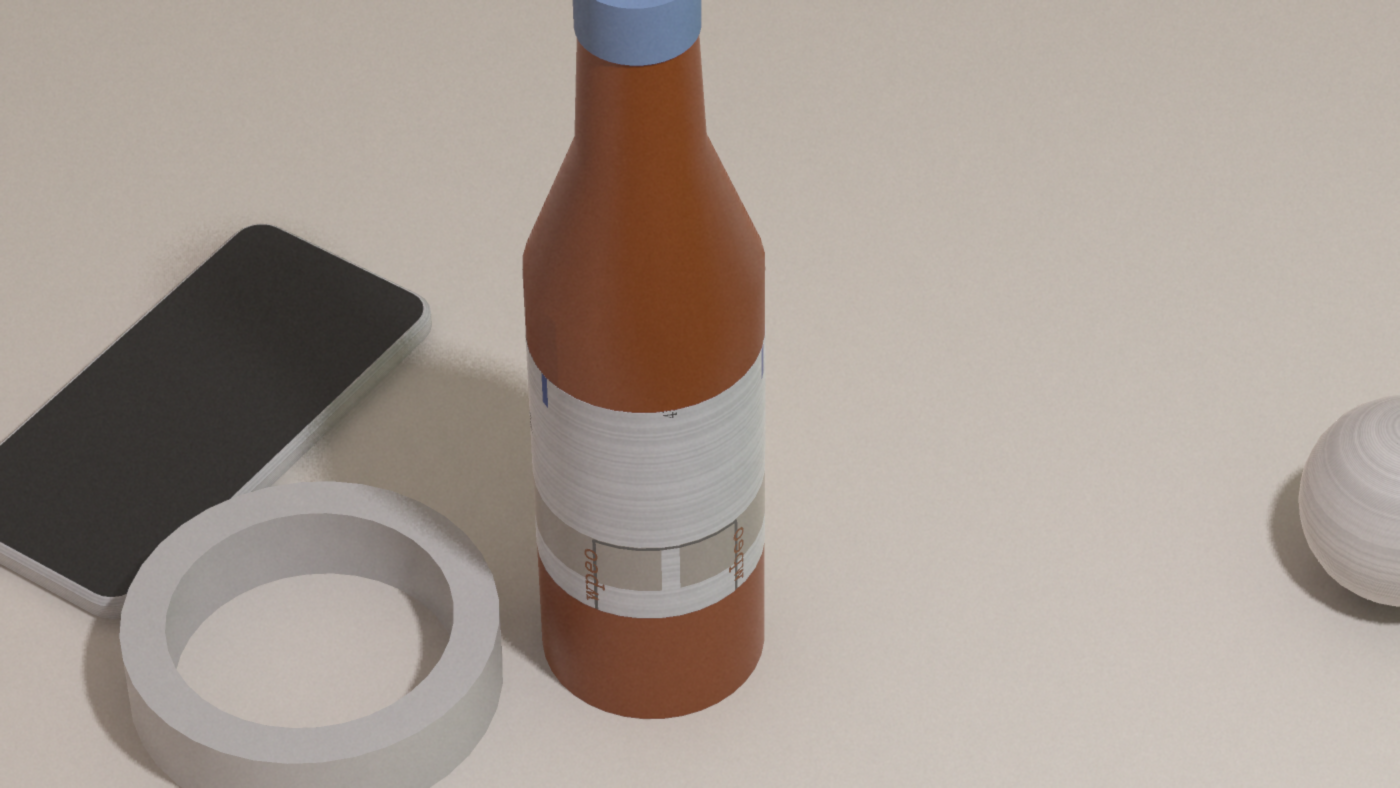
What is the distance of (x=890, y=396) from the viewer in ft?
3.931

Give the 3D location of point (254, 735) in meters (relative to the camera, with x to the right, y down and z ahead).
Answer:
(-0.114, 0.088, 1.079)

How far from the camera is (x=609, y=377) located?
1.025 m

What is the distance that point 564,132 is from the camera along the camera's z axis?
1.280 meters

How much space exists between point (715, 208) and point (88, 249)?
0.298m

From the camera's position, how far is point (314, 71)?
1.301m

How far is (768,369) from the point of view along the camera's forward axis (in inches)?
47.50

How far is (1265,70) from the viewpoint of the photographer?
51.07 inches

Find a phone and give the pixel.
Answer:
(196, 408)

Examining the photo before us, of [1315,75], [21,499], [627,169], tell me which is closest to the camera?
[627,169]

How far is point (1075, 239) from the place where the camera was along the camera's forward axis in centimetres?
124.4

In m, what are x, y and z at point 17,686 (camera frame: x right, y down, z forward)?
(-0.182, 0.078, 1.124)

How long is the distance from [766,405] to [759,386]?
0.465ft

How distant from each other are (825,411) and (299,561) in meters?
0.157

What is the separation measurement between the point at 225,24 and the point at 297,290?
0.439ft

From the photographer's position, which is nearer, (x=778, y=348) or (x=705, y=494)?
(x=705, y=494)

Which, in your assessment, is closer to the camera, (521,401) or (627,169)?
(627,169)

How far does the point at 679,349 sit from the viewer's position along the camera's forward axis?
3.343ft

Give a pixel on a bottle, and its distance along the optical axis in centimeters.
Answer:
(646, 382), 102.5 centimeters
